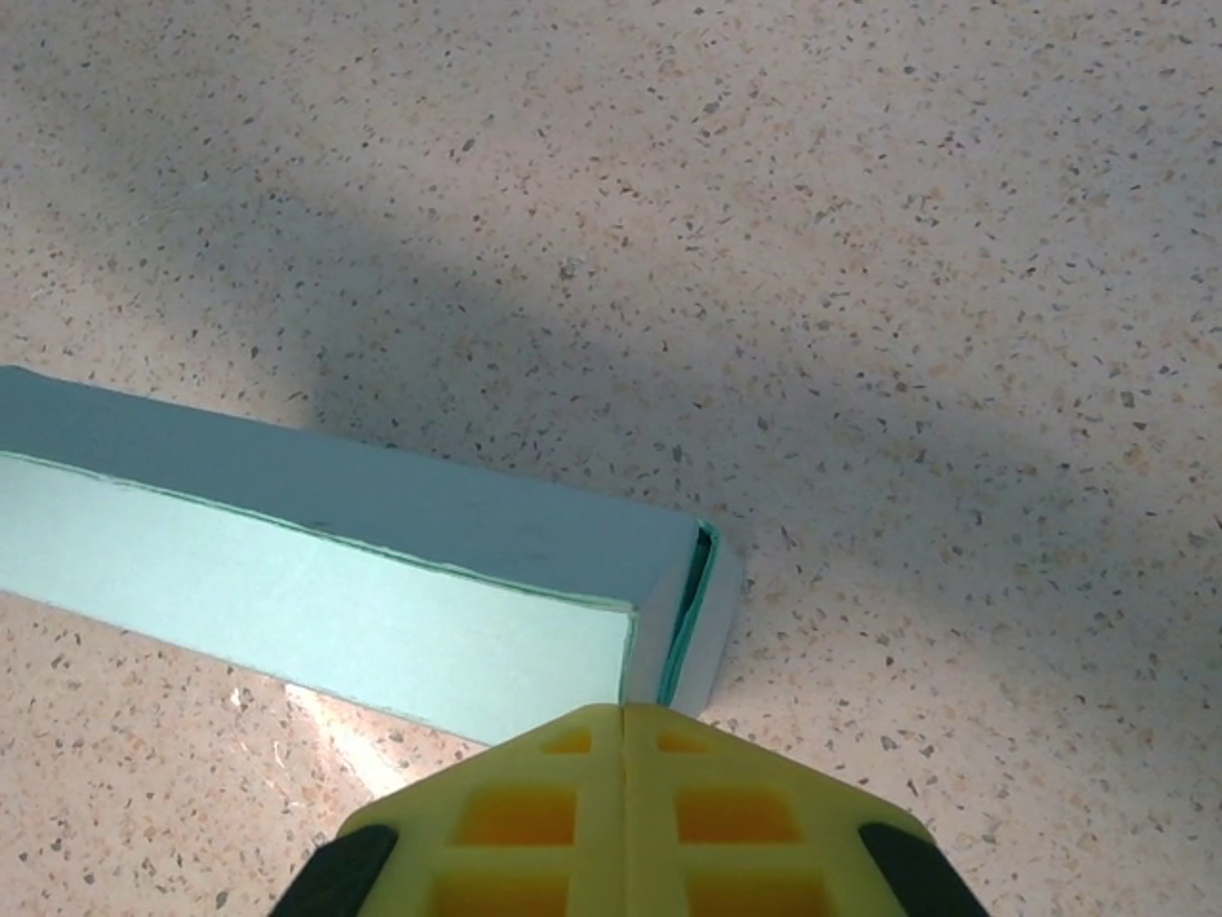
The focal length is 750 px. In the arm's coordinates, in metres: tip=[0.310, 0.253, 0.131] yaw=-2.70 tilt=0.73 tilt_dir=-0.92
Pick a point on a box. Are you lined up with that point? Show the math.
Box: at (472, 602)
Spot straight below the gripper: (702, 696)
Gap right in the picture ≈ -0.024 m
Gap up in the picture ≈ 0.019 m
Picture right, in the arm's axes = (cos(yaw), sin(yaw)) = (cos(-2.70), sin(-2.70)) = (-0.904, -0.427)
Picture up, in the arm's axes = (-sin(yaw), cos(yaw)) = (0.427, -0.904)
Move = gap right · picture right + gap up · picture up = -0.024 · (-0.904, -0.427) + 0.019 · (0.427, -0.904) = (0.030, -0.007) m
Target = tip + move = (0.310, 0.253) + (0.030, -0.007) = (0.340, 0.246) m
Distance to move = √(0.030² + (-0.007)²) = 0.031 m
Lined up (within 0.02 m)? 0.031 ≥ 0.02, so no
